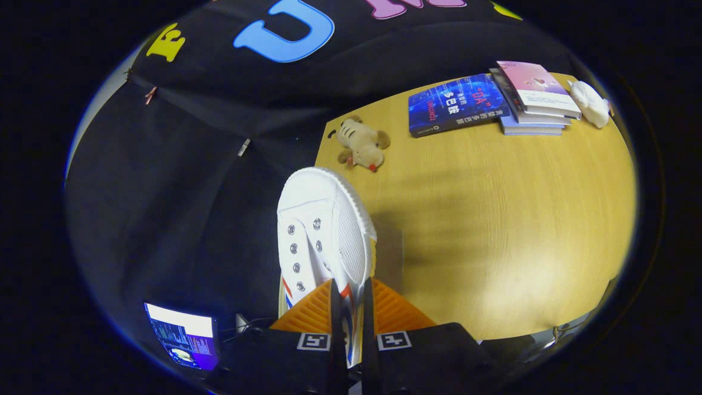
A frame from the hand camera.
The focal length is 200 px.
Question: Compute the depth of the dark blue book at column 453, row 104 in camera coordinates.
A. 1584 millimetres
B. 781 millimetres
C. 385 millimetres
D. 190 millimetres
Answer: C. 385 millimetres

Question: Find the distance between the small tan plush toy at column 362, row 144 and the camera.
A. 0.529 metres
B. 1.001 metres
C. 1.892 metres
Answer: A. 0.529 metres

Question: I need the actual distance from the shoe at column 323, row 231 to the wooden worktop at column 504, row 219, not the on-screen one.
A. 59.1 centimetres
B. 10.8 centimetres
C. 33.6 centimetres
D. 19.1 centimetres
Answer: C. 33.6 centimetres

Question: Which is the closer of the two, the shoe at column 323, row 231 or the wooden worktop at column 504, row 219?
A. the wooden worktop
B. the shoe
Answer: B. the shoe

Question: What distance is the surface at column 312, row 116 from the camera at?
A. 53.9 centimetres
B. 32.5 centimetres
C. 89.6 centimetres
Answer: C. 89.6 centimetres

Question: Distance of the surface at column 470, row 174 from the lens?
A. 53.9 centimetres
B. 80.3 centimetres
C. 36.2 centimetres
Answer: C. 36.2 centimetres

